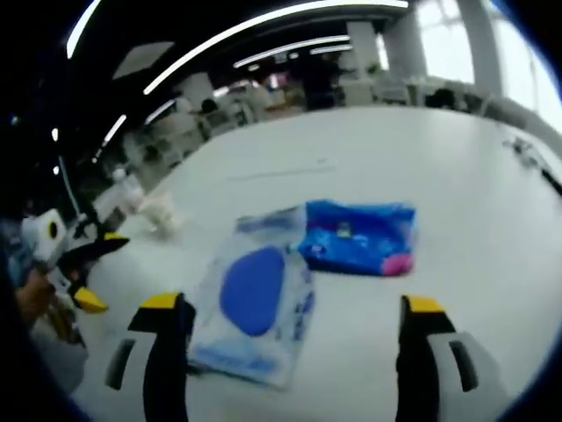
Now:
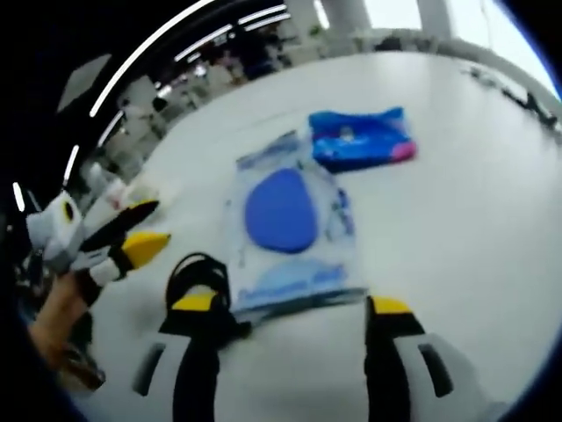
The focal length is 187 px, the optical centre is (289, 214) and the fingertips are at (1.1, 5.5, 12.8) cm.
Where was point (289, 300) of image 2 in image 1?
[225, 370]
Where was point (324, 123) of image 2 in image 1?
[320, 213]
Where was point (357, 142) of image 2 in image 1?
[351, 243]
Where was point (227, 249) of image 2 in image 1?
[201, 302]
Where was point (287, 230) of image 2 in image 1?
[248, 314]
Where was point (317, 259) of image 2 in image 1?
[260, 349]
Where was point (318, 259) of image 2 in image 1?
[261, 350]
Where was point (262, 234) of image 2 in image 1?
[230, 305]
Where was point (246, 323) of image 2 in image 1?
[196, 367]
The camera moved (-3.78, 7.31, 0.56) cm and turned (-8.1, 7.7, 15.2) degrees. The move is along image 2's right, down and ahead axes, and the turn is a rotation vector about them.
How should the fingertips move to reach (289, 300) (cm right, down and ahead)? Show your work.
Match in image 1: (225, 370)
Lens distortion: too large to triangulate
Depth by eye ≈ 12.2 cm
Right of the camera ≈ 0.1 cm
Down from the camera ≈ 6.1 cm
From the fingertips = (right, down, depth) - fingertips = (0.1, 6.1, 12.2) - (1.1, 5.5, 12.8) = (-1.0, 0.6, -0.6) cm
If I closed now, would that point be between the fingertips? yes
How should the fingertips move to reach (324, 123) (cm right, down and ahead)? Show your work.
Match in image 1: (320, 213)
Lens distortion: too large to triangulate
Depth by eye ≈ 20.6 cm
Right of the camera ≈ 4.3 cm
Down from the camera ≈ -11.1 cm
From the fingertips = (right, down, depth) - fingertips = (4.3, -11.1, 20.6) - (1.1, 5.5, 12.8) = (3.2, -16.6, 7.8) cm
If I closed now, would that point be between the fingertips? no
